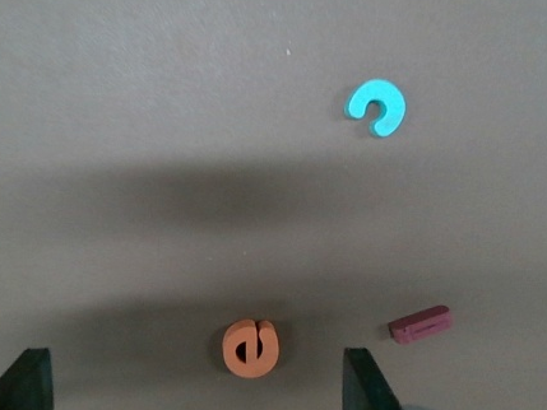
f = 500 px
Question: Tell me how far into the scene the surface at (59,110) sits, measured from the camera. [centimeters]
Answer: 20.3 centimeters

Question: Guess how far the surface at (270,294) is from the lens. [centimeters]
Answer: 23.3 centimeters

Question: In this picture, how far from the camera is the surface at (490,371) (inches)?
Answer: 10.1 inches

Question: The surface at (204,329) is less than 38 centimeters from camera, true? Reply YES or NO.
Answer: YES

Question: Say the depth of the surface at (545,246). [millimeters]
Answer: 249 millimeters

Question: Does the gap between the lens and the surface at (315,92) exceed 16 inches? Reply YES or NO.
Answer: NO

